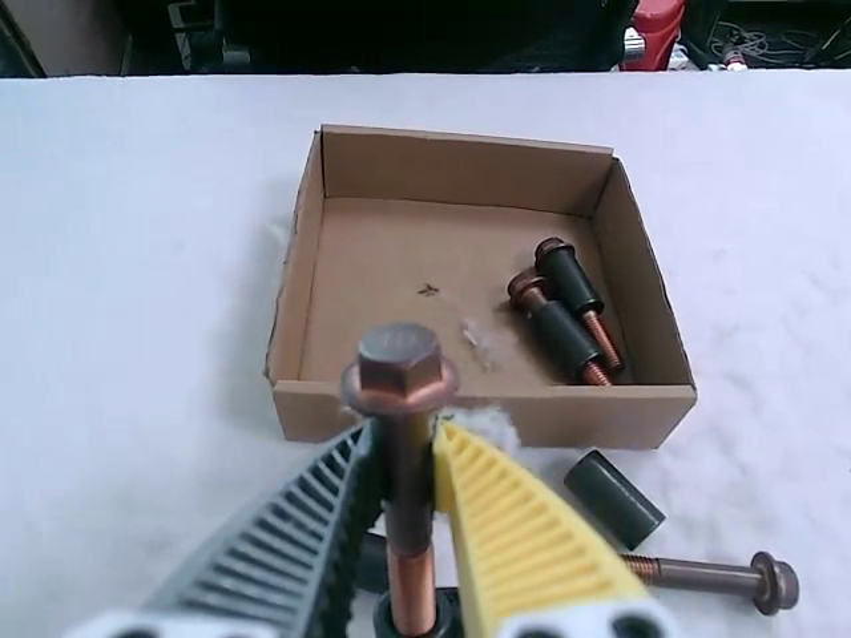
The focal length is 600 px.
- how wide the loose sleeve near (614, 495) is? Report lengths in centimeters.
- Around 1.9 centimeters.
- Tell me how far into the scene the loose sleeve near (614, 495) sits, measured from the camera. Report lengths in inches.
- Around 8.7 inches.
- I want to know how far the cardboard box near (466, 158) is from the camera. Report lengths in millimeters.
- Around 322 millimeters.
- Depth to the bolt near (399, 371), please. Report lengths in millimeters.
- Around 108 millimeters.
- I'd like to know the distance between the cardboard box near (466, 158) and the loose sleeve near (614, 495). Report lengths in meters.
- Around 0.188 meters.
